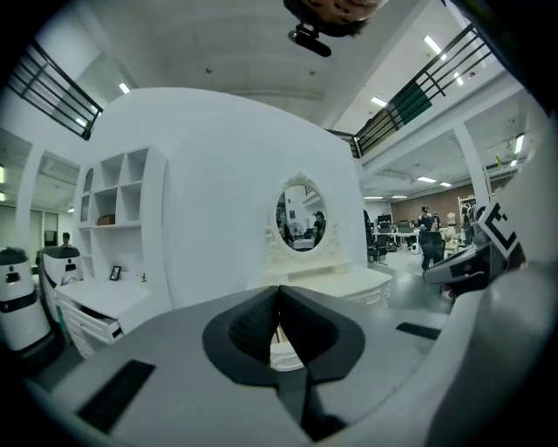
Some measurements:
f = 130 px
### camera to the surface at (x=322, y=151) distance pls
About 1.33 m

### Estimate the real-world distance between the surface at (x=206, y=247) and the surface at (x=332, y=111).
About 4.91 m

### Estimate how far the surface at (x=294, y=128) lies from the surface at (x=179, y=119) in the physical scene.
About 1.44 m

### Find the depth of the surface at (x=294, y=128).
About 1.31 m

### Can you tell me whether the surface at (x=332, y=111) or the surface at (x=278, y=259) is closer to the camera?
The surface at (x=278, y=259)

